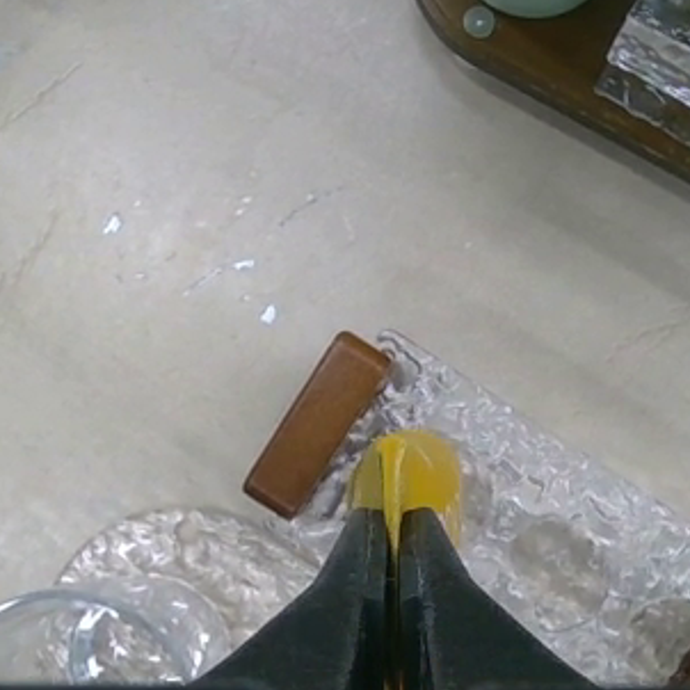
> Find the distance between the brown end block at pixel x=352, y=368 and the camera.
The camera is 27.3 centimeters from the brown end block at pixel x=352, y=368.
> Work out how long the brown end block at pixel x=352, y=368 is.
I'd say 5.8 centimeters.
> I'd like to know the width of the brown end block at pixel x=352, y=368.
Maybe 1.8 centimeters.
